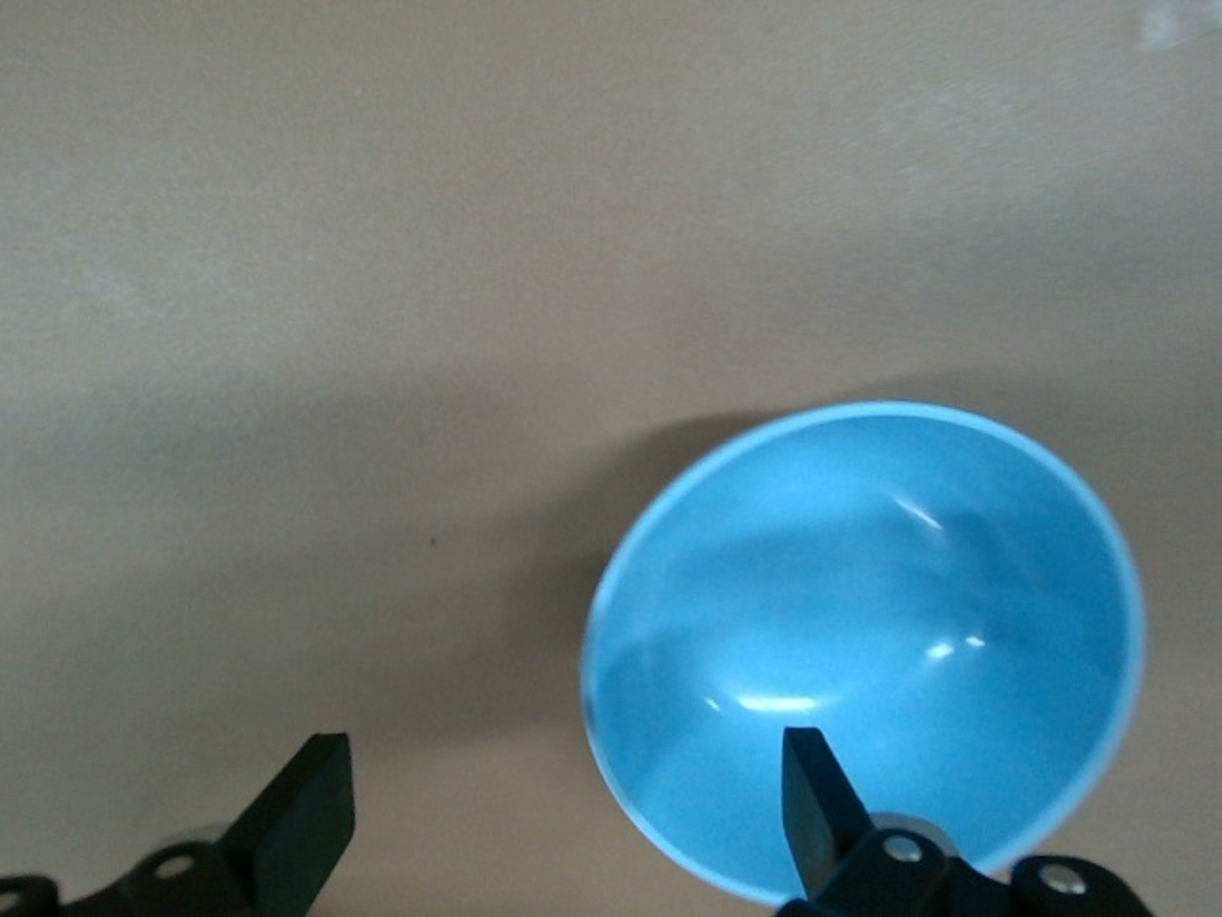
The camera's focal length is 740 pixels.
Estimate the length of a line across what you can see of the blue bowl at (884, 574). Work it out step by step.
True size ≈ 13.3 cm
Edges: (583, 688), (1140, 606)
Apparent size = √((1140 - 583)² + (688 - 606)²) = 563 px
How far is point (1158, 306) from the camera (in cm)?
21.3
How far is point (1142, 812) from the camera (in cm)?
25.4
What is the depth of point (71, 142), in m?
0.198
